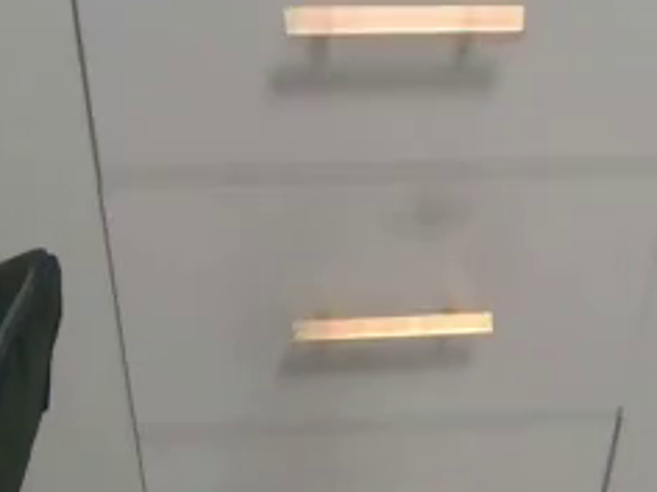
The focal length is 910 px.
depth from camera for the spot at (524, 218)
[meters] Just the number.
0.663
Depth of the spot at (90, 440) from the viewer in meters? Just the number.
0.727
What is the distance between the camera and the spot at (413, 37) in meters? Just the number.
0.595
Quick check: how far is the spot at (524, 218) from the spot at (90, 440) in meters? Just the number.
0.384
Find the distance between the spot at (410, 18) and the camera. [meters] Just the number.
0.581
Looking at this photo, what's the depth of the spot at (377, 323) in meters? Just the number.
0.697
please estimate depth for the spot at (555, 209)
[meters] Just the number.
0.663
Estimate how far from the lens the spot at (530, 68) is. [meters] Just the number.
0.610
